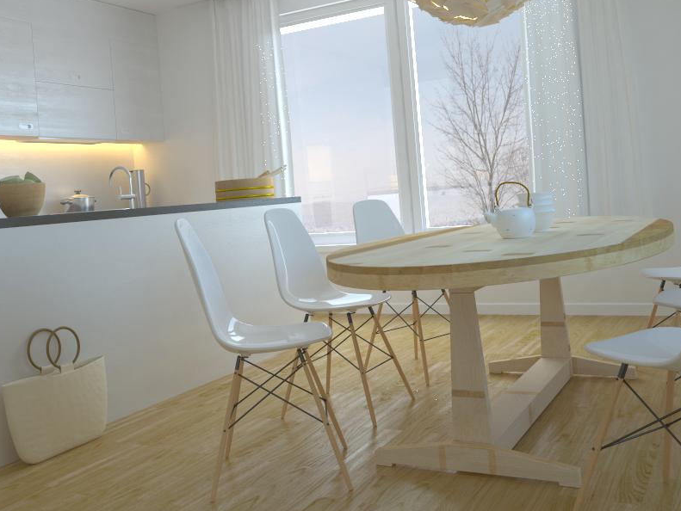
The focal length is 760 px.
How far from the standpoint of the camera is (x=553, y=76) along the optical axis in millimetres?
5075

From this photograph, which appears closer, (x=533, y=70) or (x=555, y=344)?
(x=555, y=344)

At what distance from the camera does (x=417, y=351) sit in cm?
430

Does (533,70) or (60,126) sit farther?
(60,126)

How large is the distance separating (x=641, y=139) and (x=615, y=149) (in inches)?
6.5

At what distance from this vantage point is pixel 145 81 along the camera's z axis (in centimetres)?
658

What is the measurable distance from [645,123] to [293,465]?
344 centimetres

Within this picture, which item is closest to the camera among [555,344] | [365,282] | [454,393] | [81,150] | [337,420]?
[365,282]

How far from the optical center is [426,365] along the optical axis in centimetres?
375

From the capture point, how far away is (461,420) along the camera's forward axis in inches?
102

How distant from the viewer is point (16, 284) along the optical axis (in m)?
3.04

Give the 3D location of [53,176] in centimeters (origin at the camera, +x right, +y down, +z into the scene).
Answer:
(-236, -64, 618)

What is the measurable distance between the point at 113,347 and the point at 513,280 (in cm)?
208

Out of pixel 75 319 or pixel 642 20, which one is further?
pixel 642 20

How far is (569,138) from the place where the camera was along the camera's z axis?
5.05 m

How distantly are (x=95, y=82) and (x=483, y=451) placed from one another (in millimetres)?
4773

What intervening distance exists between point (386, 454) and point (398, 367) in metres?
0.82

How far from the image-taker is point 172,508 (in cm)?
246

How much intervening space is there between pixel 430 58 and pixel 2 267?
145 inches

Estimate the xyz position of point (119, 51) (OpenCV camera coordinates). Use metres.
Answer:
(-1.88, -1.73, 6.31)

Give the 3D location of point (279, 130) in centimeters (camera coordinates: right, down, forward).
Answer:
(-50, -102, 613)

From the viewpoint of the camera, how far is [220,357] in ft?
13.8

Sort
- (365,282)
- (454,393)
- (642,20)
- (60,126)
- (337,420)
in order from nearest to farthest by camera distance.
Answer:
(365,282) → (454,393) → (337,420) → (642,20) → (60,126)
